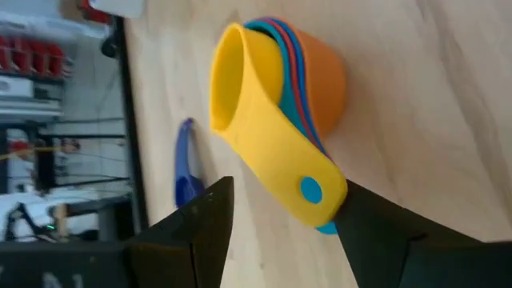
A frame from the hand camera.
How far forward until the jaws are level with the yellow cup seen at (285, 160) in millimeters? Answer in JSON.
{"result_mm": 11}
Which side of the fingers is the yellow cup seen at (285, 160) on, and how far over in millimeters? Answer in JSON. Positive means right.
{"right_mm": 2}
